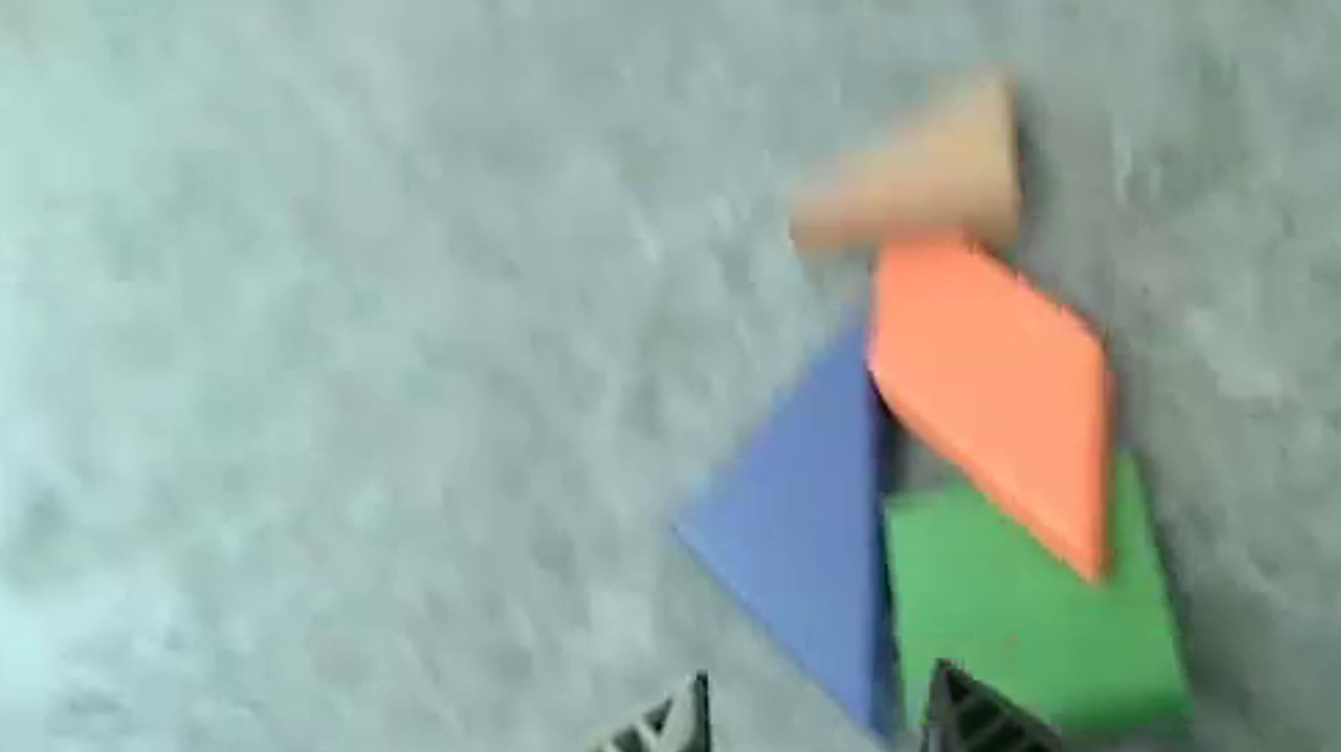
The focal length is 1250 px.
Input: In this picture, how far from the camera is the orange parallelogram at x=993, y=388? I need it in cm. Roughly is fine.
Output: 17 centimetres
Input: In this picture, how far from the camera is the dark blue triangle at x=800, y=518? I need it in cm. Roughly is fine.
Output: 18 centimetres
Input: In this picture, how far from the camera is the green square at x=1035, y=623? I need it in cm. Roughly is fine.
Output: 16 centimetres
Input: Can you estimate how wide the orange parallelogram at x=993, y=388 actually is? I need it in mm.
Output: 27 millimetres
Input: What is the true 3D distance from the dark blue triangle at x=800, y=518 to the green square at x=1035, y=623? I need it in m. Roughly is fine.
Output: 0.04 metres
